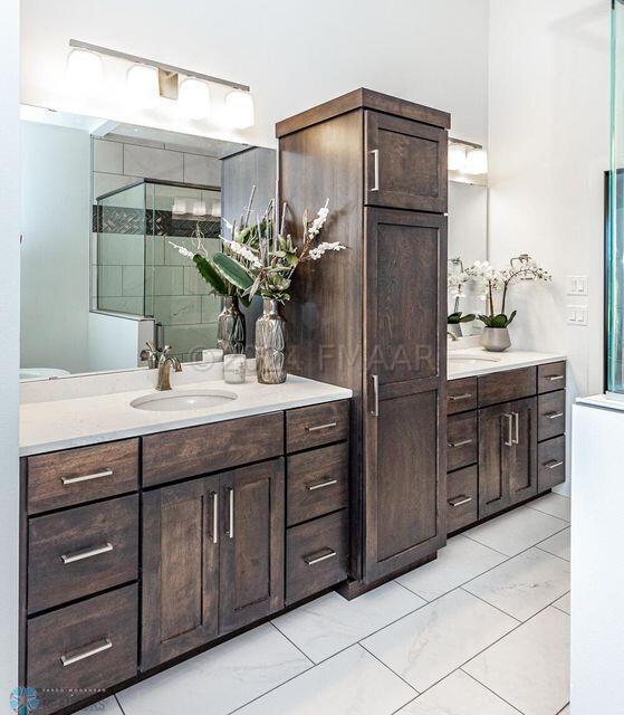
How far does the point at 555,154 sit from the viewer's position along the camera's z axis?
3258 mm

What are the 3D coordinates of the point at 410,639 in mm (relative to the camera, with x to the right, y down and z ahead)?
(352, 1009, 1929)

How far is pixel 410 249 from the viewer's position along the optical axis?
2.17 metres

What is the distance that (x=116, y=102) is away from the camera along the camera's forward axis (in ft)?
6.94

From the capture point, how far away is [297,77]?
8.43 ft

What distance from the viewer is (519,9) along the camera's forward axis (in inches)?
133

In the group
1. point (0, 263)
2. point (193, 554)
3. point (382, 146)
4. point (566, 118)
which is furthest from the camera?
point (566, 118)

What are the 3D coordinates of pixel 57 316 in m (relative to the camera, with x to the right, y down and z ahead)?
(-0.95, -0.15, 2.01)

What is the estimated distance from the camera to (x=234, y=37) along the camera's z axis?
237 cm

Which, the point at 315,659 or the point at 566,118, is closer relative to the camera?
the point at 315,659

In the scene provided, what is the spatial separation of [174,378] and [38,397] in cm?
52

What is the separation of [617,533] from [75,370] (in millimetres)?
1836

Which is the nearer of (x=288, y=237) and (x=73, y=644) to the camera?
(x=73, y=644)

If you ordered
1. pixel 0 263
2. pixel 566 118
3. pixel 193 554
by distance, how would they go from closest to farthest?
pixel 0 263
pixel 193 554
pixel 566 118

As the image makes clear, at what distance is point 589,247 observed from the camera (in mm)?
3115

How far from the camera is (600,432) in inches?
51.6

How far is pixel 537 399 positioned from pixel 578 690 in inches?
73.5

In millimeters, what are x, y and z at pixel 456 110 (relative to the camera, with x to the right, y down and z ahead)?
(896, -1539, 3354)

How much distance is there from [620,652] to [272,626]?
1166mm

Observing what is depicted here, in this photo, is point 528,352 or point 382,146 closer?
point 382,146

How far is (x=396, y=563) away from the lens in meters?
2.23

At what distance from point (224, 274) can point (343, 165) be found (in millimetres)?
626

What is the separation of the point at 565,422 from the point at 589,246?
3.43 feet
